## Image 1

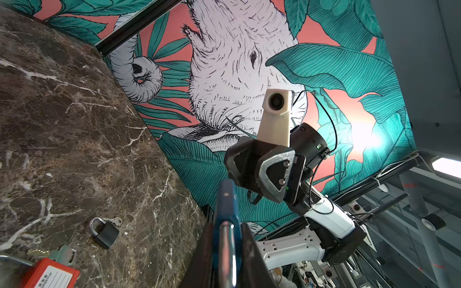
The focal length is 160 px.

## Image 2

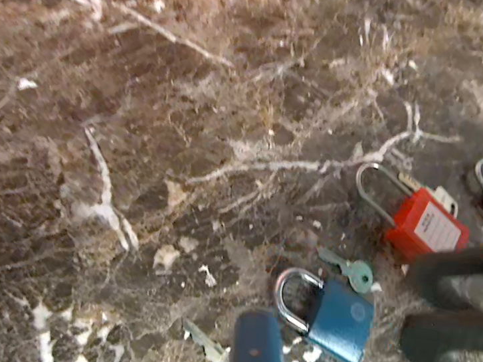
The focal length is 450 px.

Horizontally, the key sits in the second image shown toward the right.
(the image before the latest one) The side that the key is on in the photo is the left.
